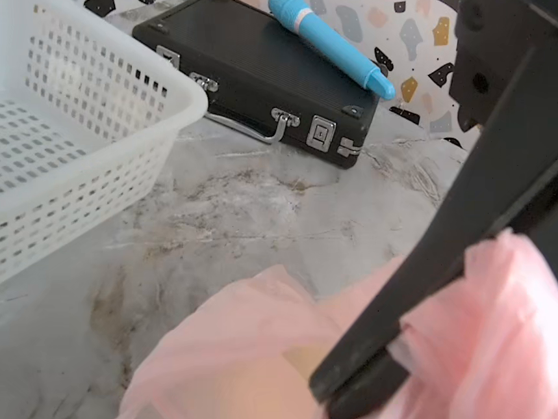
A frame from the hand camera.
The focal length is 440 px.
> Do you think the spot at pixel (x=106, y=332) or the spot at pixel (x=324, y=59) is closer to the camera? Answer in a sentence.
Of the two, the spot at pixel (x=106, y=332) and the spot at pixel (x=324, y=59), the one nearest the camera is the spot at pixel (x=106, y=332).
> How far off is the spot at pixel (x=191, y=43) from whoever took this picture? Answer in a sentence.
Along the camera's viewing axis, the spot at pixel (x=191, y=43) is 53.2 centimeters out.
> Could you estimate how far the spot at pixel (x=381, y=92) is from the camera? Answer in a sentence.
The camera depth at the spot at pixel (x=381, y=92) is 54.9 centimeters.
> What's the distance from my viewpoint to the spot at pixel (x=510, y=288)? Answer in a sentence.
The spot at pixel (x=510, y=288) lies at roughly 6.2 centimeters from the camera.
